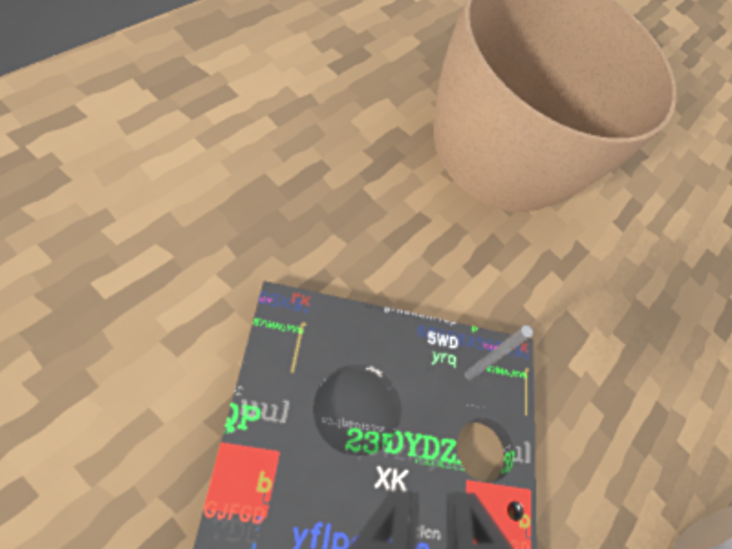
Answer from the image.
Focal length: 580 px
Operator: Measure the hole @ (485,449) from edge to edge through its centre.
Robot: Approx. 3.1 cm
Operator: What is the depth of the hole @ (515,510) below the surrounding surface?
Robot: Approx. 1.1 cm
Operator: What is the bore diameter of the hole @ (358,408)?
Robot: Approx. 4.4 cm
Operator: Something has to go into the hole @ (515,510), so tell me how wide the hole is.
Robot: Approx. 0.9 cm
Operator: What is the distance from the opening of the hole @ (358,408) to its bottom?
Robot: Approx. 1.0 cm
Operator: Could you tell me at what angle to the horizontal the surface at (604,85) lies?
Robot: Approx. 82°
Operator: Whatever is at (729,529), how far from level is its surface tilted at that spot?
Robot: Approx. 89°
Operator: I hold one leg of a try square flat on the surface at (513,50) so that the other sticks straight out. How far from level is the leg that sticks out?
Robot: Approx. 11°
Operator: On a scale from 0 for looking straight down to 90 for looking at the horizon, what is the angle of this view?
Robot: Approx. 29°
